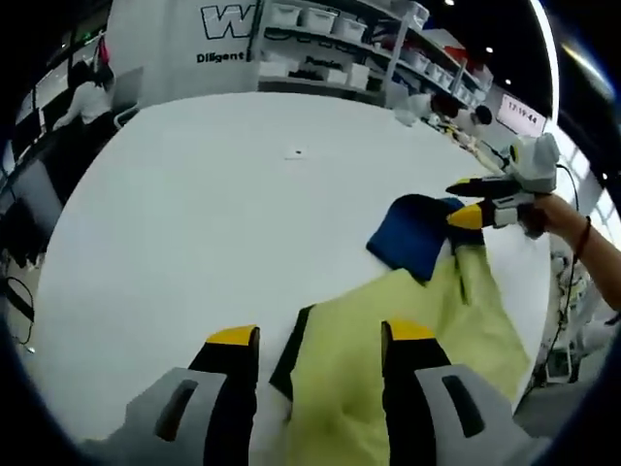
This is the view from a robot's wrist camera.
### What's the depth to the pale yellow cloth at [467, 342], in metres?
0.156 m

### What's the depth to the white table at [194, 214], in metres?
0.212 m

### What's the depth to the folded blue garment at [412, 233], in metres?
0.257 m

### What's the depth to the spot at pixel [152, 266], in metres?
0.157 m

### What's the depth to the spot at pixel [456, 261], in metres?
0.239 m

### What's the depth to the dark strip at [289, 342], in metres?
0.141 m

